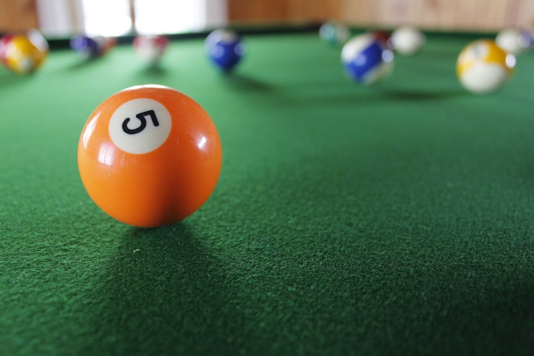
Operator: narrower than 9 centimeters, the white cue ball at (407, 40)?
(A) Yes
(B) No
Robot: A
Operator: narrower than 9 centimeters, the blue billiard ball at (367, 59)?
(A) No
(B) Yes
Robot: B
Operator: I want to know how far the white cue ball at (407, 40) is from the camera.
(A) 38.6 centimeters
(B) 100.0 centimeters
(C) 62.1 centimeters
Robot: B
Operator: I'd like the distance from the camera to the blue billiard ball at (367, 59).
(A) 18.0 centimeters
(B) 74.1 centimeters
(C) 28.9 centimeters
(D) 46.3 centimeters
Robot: B
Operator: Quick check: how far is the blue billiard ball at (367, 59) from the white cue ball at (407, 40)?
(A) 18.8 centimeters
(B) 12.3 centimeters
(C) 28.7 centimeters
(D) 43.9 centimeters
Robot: C
